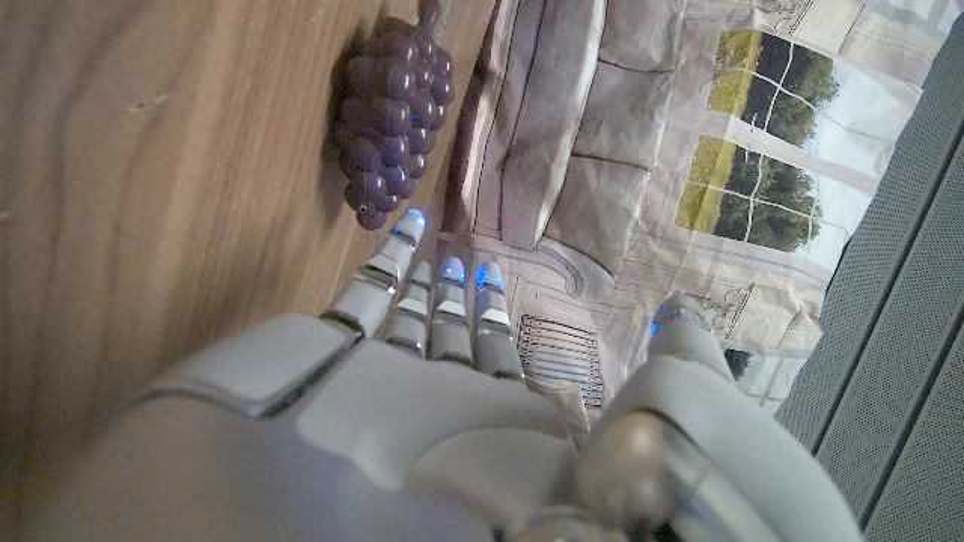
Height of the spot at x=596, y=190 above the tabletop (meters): 0.280
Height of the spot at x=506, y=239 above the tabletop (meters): 0.153
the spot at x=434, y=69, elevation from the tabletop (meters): 0.047
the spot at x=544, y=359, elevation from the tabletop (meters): 0.289
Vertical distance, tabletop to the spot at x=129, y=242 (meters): 0.000
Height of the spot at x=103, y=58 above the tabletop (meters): 0.000
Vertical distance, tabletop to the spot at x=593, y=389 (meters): 0.399
